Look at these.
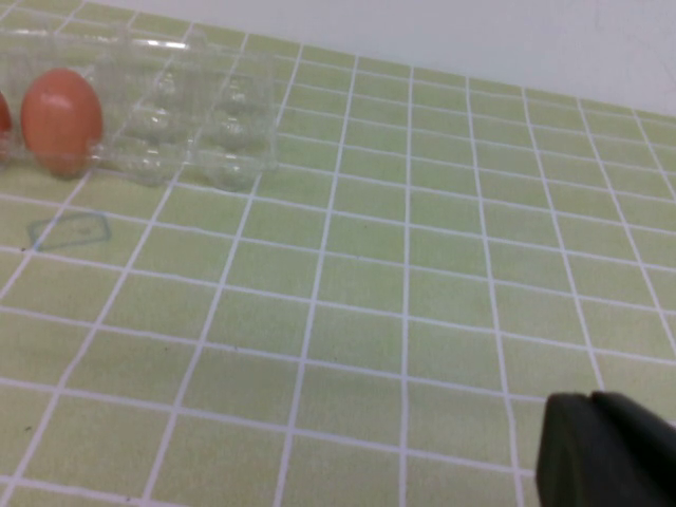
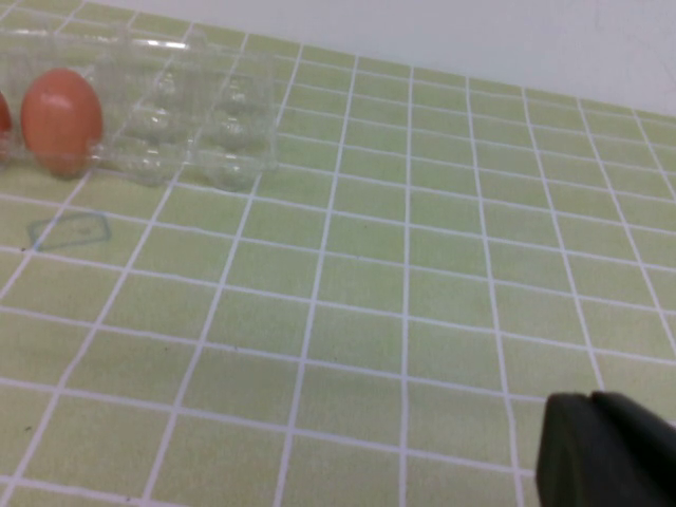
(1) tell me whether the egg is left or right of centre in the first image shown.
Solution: Left
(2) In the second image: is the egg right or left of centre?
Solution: Left
